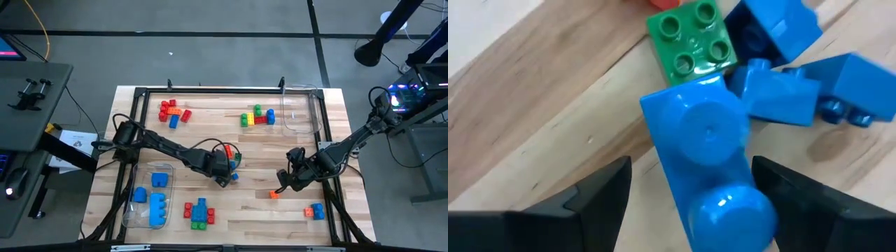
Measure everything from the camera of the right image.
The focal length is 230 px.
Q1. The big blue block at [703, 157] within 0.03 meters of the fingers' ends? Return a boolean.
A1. False

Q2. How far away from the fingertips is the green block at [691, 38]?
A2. 5.8 centimeters

